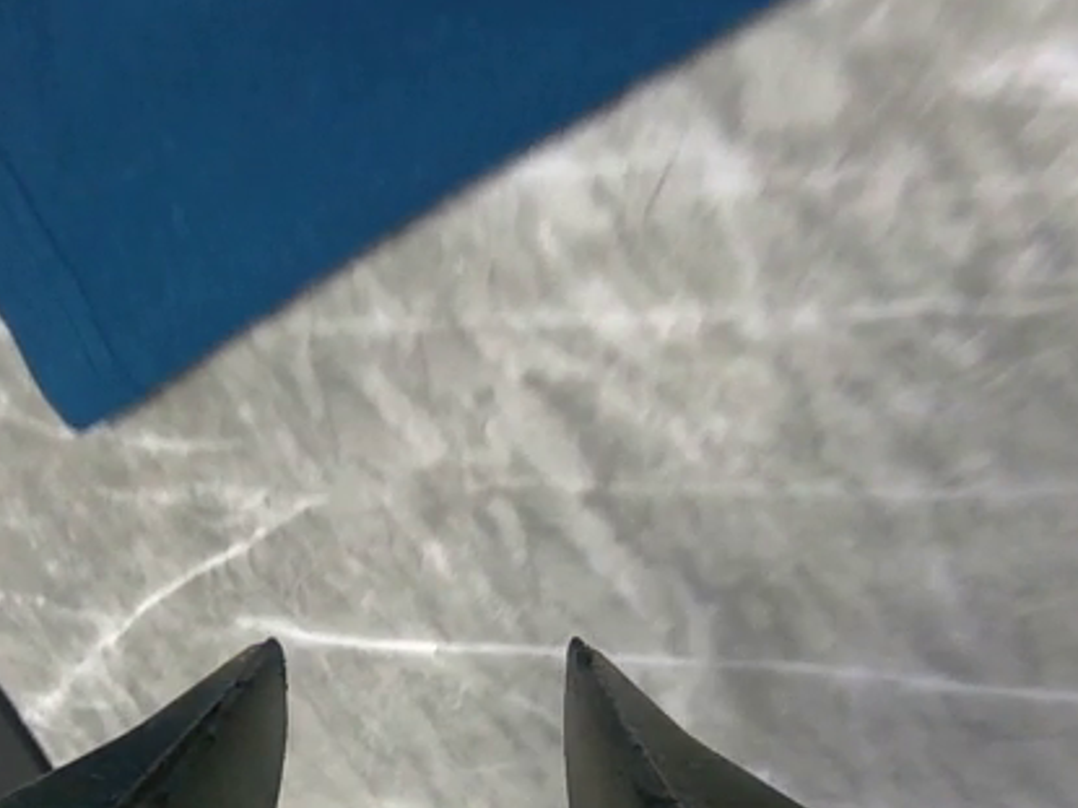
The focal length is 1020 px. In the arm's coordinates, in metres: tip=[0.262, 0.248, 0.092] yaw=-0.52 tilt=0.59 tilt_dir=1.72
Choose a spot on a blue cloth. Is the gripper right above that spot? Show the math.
Blue cloth: at (157, 120)
Spot straight below the gripper: (579, 488)
Gap right in the image ~ -0.094 m
Gap up in the image ~ 0.072 m
Image right, in the arm's axes = (cos(yaw), sin(yaw)) = (cos(-0.52), sin(-0.52)) = (0.868, -0.497)
Image up, in the arm's axes = (-sin(yaw), cos(yaw)) = (0.497, 0.868)
Move = gap right * image right + gap up * image up = -0.094 * (0.868, -0.497) + 0.072 * (0.497, 0.868) = (-0.046, 0.109) m
Goal = tip + move = (0.262, 0.248) + (-0.046, 0.109) = (0.216, 0.357) m
Distance to move = sqrt((-0.046)**2 + 0.109**2) = 0.118 m
Lined up (within 0.02 m)? 0.118 >= 0.02, so no
